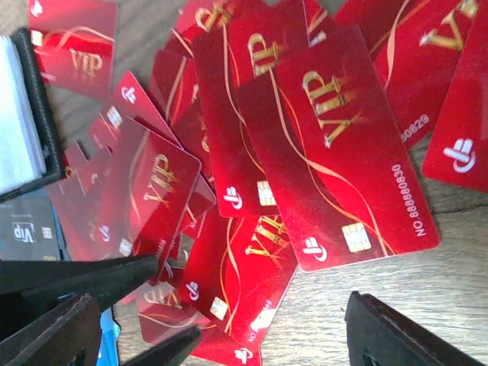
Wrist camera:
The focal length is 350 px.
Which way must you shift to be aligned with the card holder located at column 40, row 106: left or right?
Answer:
left
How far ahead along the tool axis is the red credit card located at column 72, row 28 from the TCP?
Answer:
15.7 cm
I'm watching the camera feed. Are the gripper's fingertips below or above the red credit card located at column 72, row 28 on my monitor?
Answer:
below
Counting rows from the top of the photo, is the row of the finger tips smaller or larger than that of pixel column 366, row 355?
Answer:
smaller
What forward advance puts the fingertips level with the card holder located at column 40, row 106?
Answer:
15.9 cm
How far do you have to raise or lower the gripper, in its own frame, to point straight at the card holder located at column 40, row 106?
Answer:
up: 2.5 cm
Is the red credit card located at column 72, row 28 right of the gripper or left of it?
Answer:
left
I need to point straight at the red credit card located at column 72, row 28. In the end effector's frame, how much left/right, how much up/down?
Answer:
left: 9.2 cm; up: 7.2 cm
